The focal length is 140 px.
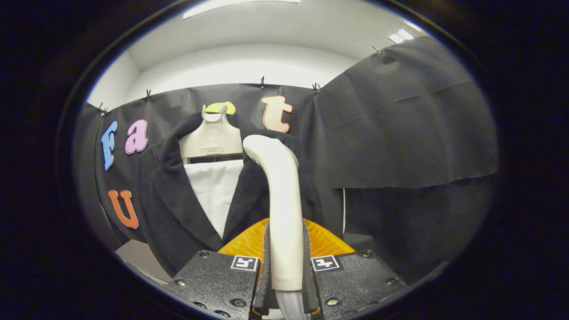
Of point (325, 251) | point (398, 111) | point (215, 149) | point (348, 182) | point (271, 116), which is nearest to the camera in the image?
point (325, 251)

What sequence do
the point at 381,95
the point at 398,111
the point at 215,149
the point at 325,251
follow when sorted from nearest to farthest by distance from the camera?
the point at 325,251
the point at 215,149
the point at 398,111
the point at 381,95

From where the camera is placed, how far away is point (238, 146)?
0.28 m

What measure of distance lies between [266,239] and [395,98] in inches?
25.23

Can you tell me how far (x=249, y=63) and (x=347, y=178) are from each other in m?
1.10

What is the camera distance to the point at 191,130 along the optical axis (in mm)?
254

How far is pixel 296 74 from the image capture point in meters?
0.91

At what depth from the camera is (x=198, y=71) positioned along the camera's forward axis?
62.6 centimetres

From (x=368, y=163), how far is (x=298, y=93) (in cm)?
73.6

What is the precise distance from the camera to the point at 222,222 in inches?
8.45

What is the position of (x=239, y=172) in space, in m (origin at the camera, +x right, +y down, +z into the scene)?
(-0.088, 0.023, 0.247)

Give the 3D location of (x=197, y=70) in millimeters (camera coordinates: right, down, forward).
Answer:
(-638, -734, 620)

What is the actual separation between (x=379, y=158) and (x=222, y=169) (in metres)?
0.58

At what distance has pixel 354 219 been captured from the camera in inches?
29.69

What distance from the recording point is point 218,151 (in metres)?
0.26

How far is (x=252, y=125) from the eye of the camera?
294 millimetres

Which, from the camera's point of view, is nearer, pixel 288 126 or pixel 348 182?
pixel 348 182

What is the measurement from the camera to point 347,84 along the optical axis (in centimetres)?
62.6

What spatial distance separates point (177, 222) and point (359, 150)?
73.1 cm

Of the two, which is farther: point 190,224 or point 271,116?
point 271,116

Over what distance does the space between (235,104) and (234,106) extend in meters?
0.01

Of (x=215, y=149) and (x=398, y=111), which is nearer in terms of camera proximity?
(x=215, y=149)

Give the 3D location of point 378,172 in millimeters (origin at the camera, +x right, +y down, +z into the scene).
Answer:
(385, 54, 528)
